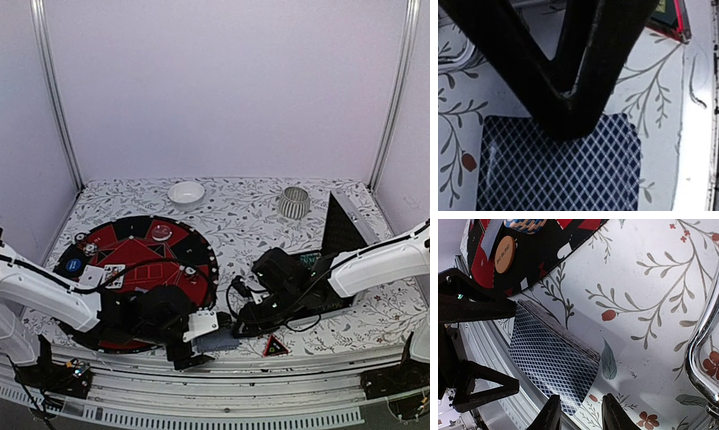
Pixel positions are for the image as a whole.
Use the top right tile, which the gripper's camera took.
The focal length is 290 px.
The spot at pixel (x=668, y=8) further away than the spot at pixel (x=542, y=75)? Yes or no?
Yes.
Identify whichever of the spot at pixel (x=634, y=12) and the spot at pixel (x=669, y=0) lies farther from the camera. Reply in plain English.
The farther one is the spot at pixel (x=669, y=0).
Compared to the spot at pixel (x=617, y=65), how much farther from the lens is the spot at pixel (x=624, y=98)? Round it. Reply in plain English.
It's 0.06 metres deeper.
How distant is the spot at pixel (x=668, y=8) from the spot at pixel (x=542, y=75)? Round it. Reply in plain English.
Straight line: 0.10 metres.
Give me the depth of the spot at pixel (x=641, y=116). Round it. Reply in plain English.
I'd estimate 0.13 metres.
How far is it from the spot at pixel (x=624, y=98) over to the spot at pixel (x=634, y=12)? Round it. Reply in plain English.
About 0.07 metres.
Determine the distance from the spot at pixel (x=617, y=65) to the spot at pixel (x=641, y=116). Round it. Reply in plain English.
It's about 0.06 metres.
